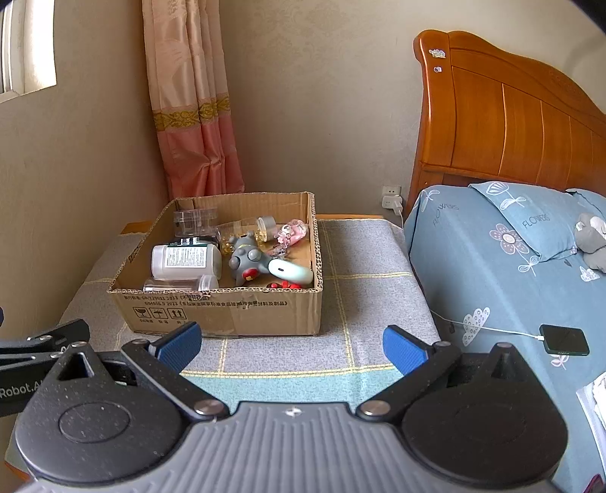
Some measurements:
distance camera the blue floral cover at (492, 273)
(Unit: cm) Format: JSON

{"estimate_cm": 55.5}

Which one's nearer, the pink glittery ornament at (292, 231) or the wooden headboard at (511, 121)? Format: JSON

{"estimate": "pink glittery ornament"}

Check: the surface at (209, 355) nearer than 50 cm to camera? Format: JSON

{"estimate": true}

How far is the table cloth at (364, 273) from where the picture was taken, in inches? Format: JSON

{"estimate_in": 16.3}

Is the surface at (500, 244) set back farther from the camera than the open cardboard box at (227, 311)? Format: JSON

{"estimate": true}

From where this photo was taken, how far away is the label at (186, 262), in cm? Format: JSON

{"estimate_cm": 32.7}

